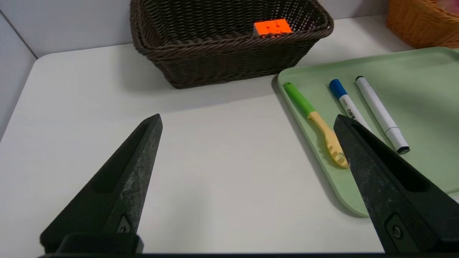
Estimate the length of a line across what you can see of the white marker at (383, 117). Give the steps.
Real size ≈ 14.3 cm
Edge pixels: (359, 76), (405, 153)
Apparent size = √((405 − 359)² + (153 − 76)²) = 90 px
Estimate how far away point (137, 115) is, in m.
0.361
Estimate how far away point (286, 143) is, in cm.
33.0
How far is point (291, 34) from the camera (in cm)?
32.4
